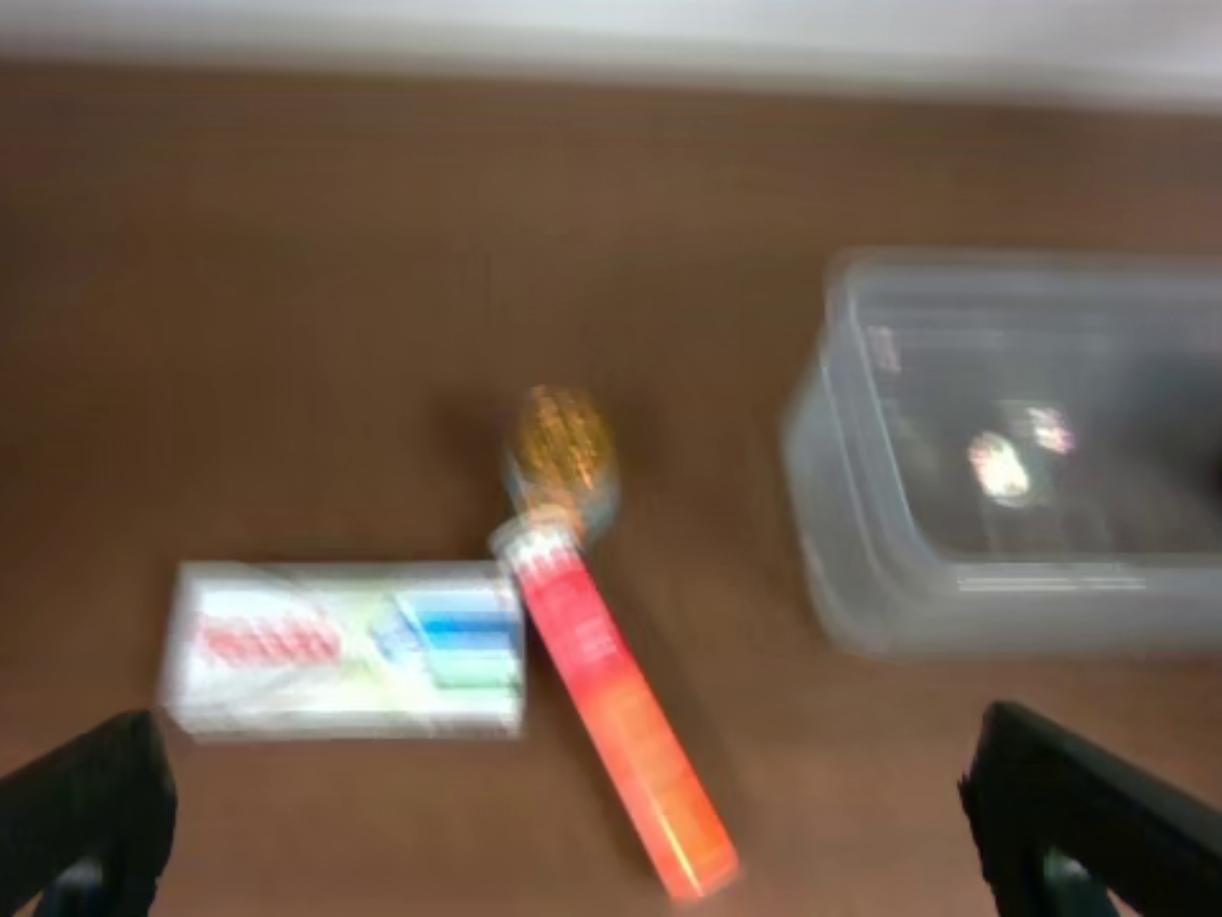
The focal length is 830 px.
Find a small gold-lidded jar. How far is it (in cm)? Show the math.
Position in the image: (561, 447)
Opposite edges: (507, 464), (614, 464)
Size in pixels = 614 - 507 = 107 px
True size ≈ 4.5 cm
Distance = focal length × true size / size in pixels = 830 × 4.5 / 107 = 34.9 cm
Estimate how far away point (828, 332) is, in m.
0.328
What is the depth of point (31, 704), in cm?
31.1
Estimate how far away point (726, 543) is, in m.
0.371
